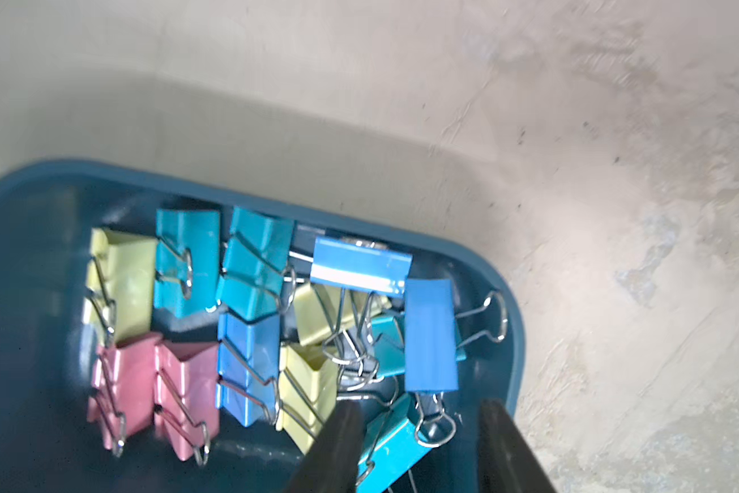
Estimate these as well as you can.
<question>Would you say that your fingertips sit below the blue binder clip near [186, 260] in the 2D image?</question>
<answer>Yes.</answer>
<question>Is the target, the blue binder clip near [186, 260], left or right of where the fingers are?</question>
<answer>Left.</answer>
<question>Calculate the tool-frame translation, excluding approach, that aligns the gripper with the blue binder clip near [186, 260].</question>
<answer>126 mm left and 26 mm down.</answer>
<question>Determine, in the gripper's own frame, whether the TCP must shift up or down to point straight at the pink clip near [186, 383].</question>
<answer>Down.</answer>
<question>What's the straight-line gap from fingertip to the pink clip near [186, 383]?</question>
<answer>167 mm.</answer>
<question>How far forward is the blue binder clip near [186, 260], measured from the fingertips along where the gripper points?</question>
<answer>107 mm.</answer>
